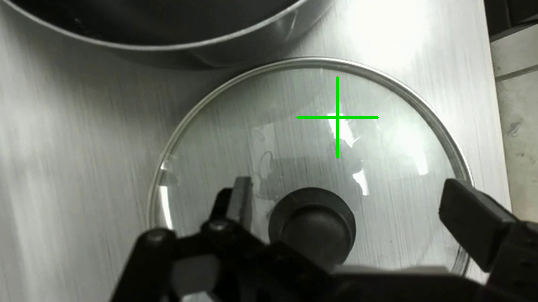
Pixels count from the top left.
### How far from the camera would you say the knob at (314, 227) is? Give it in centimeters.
21.1cm

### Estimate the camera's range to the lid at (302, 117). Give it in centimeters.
27.1cm

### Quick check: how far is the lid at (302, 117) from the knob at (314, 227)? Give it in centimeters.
9.5cm

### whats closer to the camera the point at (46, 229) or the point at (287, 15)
The point at (287, 15)

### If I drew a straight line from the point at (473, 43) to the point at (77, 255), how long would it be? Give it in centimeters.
35.5cm

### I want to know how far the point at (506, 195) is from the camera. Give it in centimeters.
26.1cm

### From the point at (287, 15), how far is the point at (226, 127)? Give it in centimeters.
11.8cm

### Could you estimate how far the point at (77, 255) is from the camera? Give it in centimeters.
28.9cm

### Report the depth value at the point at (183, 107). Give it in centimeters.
27.9cm

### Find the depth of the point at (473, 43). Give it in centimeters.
25.9cm

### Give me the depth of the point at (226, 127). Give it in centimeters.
27.7cm

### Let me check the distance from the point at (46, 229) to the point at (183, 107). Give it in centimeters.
15.1cm

